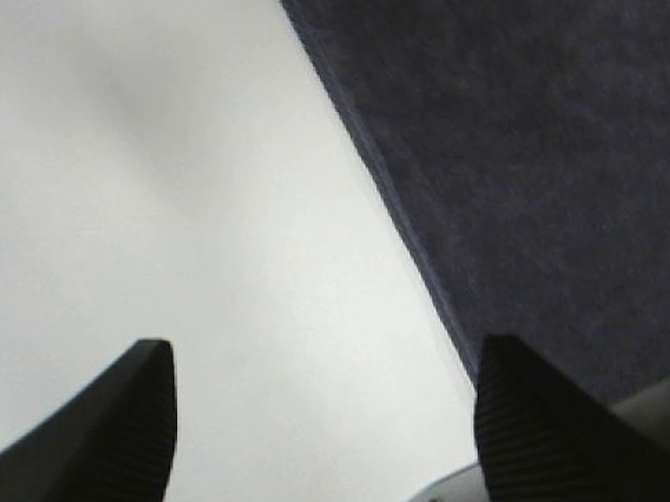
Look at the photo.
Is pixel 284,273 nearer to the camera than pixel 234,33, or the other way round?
pixel 234,33
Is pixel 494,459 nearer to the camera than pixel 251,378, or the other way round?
pixel 494,459
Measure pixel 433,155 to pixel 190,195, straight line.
8.3 cm
